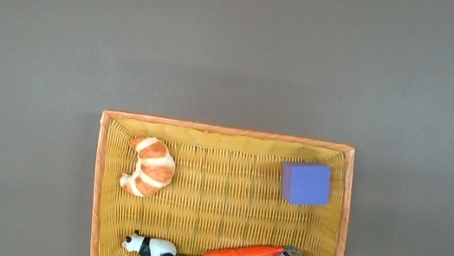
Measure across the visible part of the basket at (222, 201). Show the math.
Physical size ≈ 39.4 cm
Edge pixels: (94, 198), (345, 231)
Apparent size = √((345 - 94)² + (231 - 198)²) = 253 px
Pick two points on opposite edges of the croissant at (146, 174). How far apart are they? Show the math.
Physical size ≈ 9.6 cm
Edge pixels: (141, 196), (156, 138)
Apparent size = √((156 - 141)² + (196 - 138)²) = 60 px
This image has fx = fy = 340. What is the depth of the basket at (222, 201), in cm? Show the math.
Depth = focal length × physical size / apparent size = 340 × 39.4 / 253 = 52.9 cm
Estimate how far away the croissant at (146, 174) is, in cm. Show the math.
Depth = focal length × physical size / apparent size = 340 × 9.6 / 60 = 54.4 cm
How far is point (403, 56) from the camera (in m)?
0.571
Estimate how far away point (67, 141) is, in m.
0.574
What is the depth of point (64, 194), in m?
0.581
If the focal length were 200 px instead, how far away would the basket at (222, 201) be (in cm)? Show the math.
Depth = focal length × physical size / apparent size = 200 × 39.4 / 253 = 31.1 cm
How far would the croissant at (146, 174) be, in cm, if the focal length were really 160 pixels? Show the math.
Depth = focal length × physical size / apparent size = 160 × 9.6 / 60 = 25.6 cm
